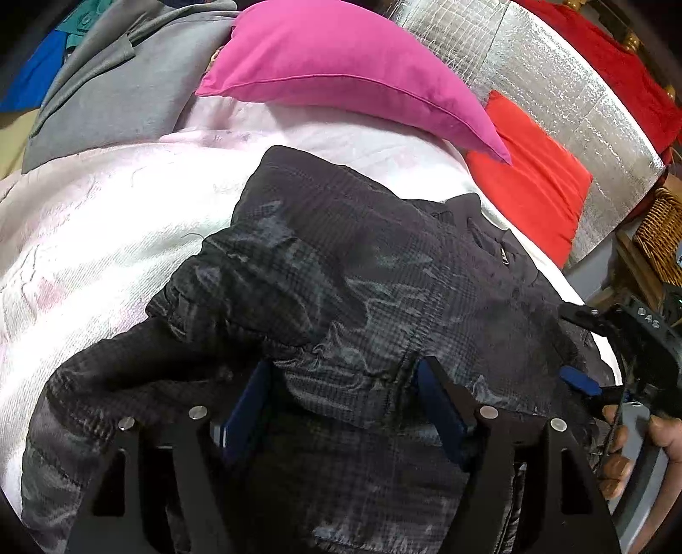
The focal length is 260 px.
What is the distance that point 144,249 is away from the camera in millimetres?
135

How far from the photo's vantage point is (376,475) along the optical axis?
0.292 feet

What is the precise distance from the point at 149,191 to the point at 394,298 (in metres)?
0.214

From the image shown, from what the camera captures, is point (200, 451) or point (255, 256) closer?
point (200, 451)

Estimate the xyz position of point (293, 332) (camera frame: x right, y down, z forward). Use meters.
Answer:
(-0.020, 0.016, 0.106)

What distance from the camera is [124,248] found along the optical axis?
0.131 meters

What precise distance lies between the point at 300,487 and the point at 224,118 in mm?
397

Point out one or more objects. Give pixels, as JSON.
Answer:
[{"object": "pale bedspread", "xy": [107, 222]}]

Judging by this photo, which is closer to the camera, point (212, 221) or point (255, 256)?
point (255, 256)

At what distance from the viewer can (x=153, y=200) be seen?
0.164m

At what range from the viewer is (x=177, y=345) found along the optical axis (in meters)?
0.097

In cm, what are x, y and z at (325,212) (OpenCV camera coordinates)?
(-0.8, -4.2, 13.2)

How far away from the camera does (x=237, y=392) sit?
0.261ft

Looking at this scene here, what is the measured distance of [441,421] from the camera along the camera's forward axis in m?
0.081

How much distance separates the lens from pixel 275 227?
0.115m

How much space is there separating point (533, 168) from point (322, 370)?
745mm

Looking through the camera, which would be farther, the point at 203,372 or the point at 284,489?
the point at 203,372

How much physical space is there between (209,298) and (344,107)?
264 millimetres
